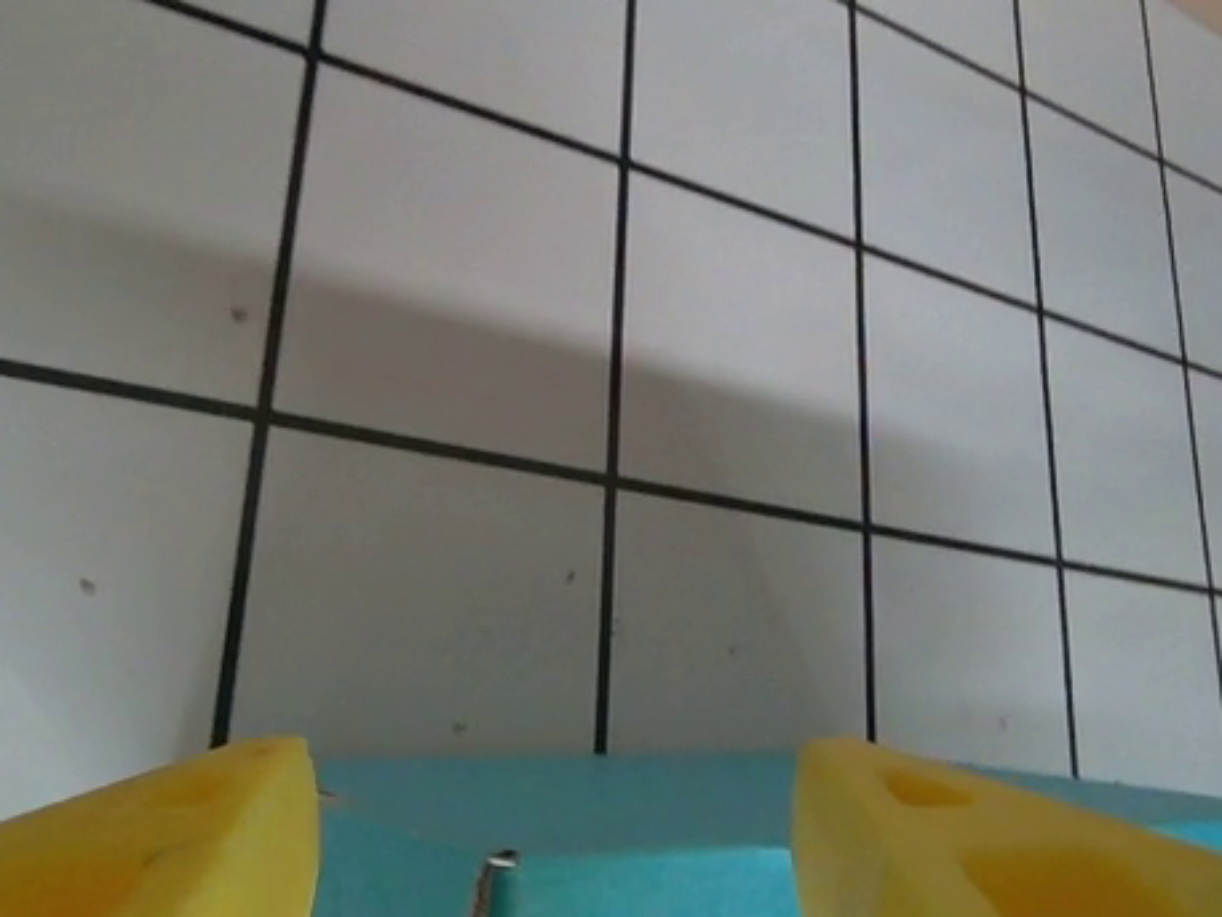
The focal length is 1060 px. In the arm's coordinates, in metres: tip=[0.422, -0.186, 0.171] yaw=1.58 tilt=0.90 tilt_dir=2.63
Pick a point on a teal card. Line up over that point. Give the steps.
Teal card: pixel (648, 891)
Spot straight below the gripper: (149, 738)
Offset right in the image: about 0.035 m
Offset up in the image: about -0.015 m
Image right, in the arm's axes = (cos(yaw), sin(yaw)) = (cos(1.58), sin(1.58)) = (-0.009, 1.000)
Image up, in the arm's axes = (-sin(yaw), cos(yaw)) = (-1.000, -0.009)
Move = offset right * image right + offset up * image up = 0.035 * (-0.009, 1.000) + (-0.015) * (-1.000, -0.009) = (0.015, 0.035) m
Goal = tip + move = (0.422, -0.186) + (0.015, 0.035) = (0.437, -0.151) m
Distance to move = sqrt(0.015^2 + 0.035^2) = 0.038 m
Lined up already (within 0.02 m)? 0.038 >= 0.02, so no
